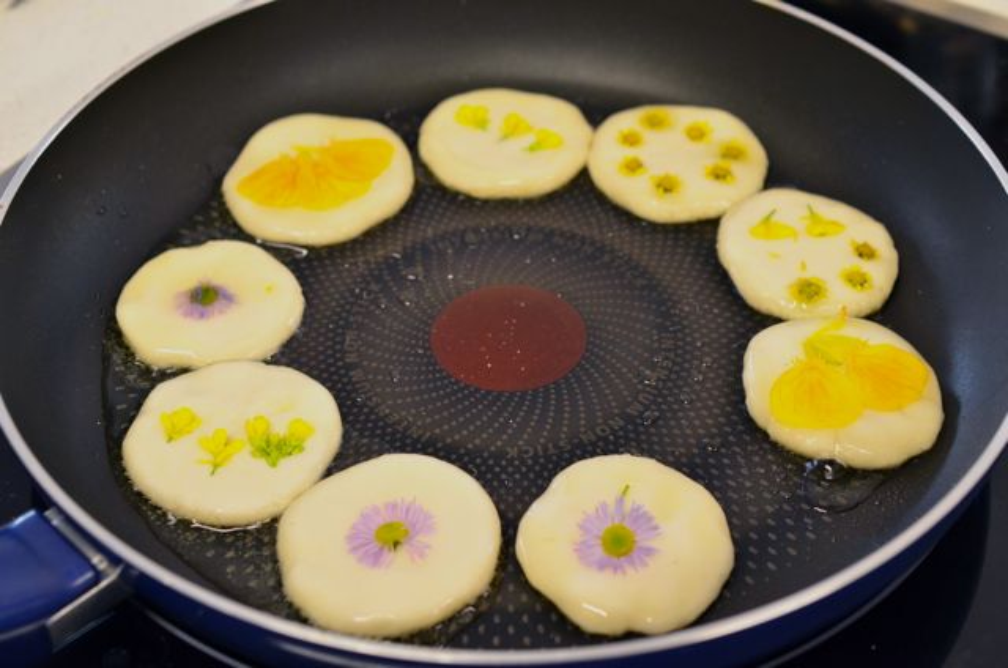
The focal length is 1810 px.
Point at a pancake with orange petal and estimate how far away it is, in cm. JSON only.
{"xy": [843, 391], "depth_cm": 50.9}
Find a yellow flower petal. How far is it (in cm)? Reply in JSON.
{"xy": [815, 397], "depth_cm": 50.8}
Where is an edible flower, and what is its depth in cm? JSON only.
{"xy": [844, 380], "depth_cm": 51.1}
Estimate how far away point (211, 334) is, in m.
0.530
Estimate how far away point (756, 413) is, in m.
0.513
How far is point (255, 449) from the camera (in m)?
0.499
